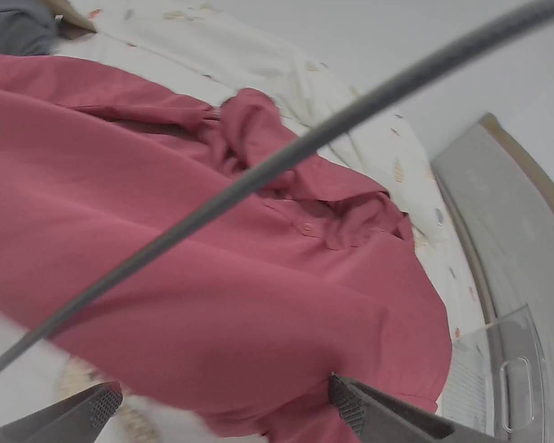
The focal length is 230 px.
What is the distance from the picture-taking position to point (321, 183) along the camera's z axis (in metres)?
0.286

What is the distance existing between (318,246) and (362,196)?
0.374ft

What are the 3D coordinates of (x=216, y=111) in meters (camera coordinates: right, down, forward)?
(-0.066, -0.129, 0.262)

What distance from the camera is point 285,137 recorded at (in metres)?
0.253

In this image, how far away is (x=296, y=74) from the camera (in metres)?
0.438

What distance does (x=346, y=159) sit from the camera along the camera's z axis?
457 millimetres

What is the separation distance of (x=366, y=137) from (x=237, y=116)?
1.033ft

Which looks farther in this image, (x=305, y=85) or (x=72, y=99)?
(x=305, y=85)

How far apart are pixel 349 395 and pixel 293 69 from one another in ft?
1.681

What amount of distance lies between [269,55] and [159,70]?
0.686 ft

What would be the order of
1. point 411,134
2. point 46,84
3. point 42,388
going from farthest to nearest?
point 411,134
point 46,84
point 42,388

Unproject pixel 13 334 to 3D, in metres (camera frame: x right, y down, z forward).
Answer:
(-0.154, 0.060, 0.072)

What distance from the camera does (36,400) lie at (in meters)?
0.060

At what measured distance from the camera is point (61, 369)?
3.14 inches

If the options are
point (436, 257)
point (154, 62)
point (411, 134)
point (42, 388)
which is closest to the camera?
point (42, 388)

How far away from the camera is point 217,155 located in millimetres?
252

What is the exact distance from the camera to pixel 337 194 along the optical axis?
287 mm

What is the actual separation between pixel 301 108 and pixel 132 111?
12.98 inches

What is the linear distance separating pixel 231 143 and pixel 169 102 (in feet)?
0.319

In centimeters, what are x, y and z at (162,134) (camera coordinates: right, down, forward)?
(-12.0, -10.1, 23.6)

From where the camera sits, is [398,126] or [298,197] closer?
[298,197]

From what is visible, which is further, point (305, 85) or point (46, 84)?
point (305, 85)

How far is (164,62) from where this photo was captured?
39.0cm
